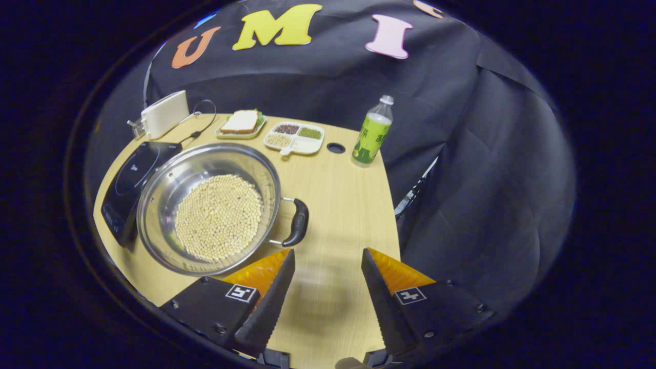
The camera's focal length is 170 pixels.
Q: The surface at (x=375, y=109) to the surface at (x=395, y=101), how far?
A: 58.3 inches
B: 7.2 inches
C: 14.4 inches
D: 29.0 inches
A: C: 14.4 inches
Q: The surface at (x=469, y=204) to the surface at (x=193, y=208), how far?
A: 33.2 inches
B: 15.3 inches
A: A: 33.2 inches
Q: The surface at (x=408, y=203) to the surface at (x=445, y=179), how far?
A: 5.9 inches
B: 10.3 inches
C: 18.0 inches
D: 31.4 inches
A: C: 18.0 inches
Q: With the surface at (x=375, y=109) as zero, what's the depth of the surface at (x=408, y=203)?
A: 28.5 inches
B: 47.4 inches
C: 78.9 inches
D: 17.1 inches
A: A: 28.5 inches
